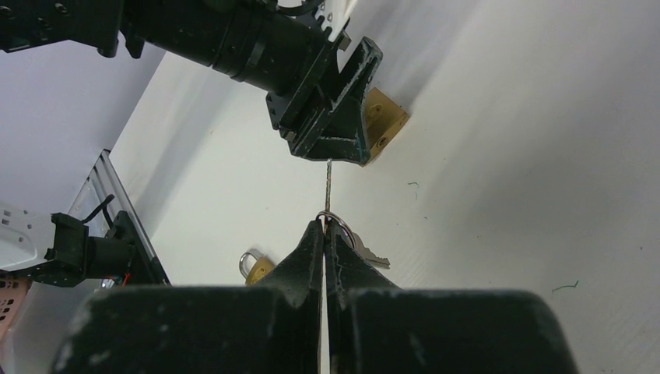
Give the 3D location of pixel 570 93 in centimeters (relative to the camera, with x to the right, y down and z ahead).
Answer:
(18.3, -7.1, 25.2)

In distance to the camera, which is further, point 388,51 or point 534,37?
point 388,51

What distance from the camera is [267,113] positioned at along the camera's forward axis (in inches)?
17.56

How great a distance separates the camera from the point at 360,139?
290 millimetres

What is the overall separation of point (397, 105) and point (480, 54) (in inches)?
3.35

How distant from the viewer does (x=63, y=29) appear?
0.18 metres

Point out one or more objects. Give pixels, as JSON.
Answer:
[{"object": "key", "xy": [328, 180]}]

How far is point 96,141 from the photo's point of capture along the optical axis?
0.72 meters

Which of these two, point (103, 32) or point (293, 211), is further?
point (293, 211)

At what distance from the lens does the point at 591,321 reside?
8.45 inches

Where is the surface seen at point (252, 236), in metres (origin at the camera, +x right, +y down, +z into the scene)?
(-0.091, 0.058, 0.405)

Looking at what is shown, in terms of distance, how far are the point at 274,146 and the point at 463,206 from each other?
240mm

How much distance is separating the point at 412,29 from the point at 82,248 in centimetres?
51.1

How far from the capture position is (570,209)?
0.23 metres

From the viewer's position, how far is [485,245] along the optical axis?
0.26 meters

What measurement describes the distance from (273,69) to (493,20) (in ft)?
0.69

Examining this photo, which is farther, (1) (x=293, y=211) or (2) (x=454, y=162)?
(1) (x=293, y=211)

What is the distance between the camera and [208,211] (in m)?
0.47
